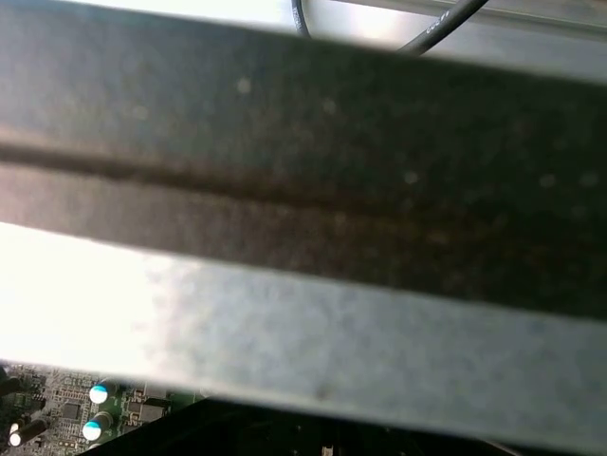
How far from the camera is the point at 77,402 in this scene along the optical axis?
167 mm

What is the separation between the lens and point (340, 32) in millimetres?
196

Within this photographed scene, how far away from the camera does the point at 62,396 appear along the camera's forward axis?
0.547 feet

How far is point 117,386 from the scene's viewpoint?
166 millimetres

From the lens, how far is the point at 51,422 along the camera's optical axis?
0.544 ft

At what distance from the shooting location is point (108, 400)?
167mm

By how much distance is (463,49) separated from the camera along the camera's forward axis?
195mm

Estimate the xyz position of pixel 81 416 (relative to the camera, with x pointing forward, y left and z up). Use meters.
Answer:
(0.166, 0.099, -0.081)

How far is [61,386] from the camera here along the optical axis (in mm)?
167

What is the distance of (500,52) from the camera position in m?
0.20
